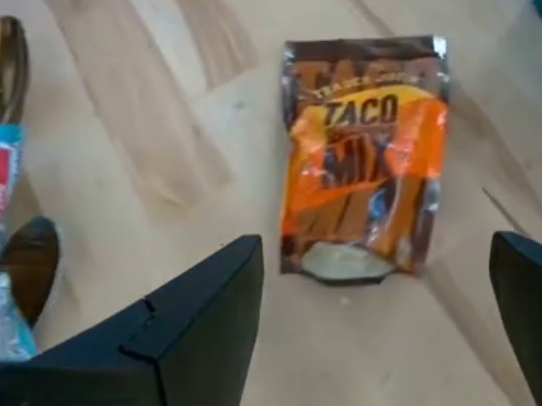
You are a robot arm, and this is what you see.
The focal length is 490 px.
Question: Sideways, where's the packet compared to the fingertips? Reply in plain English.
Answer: For the fingers to line up with the packet, the hand should shift 3 millimeters to the left.

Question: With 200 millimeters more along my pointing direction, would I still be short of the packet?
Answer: no

